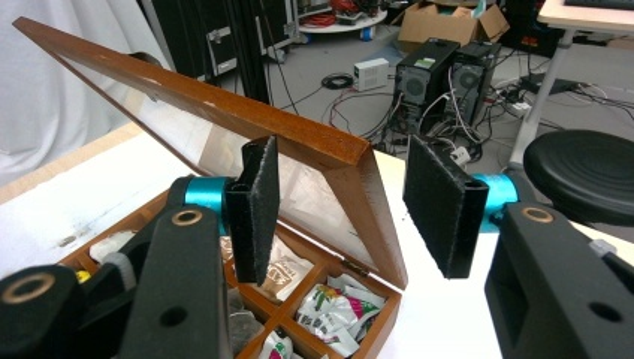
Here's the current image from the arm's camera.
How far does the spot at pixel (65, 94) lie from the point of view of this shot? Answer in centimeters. 137.1 cm.
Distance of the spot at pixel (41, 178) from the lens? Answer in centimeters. 47.4 cm.
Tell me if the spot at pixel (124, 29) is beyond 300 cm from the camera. No.
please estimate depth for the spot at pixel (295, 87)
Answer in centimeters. 210.3 cm.
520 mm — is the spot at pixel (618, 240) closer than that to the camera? Yes.
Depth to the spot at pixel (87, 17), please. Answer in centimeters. 133.6 cm.
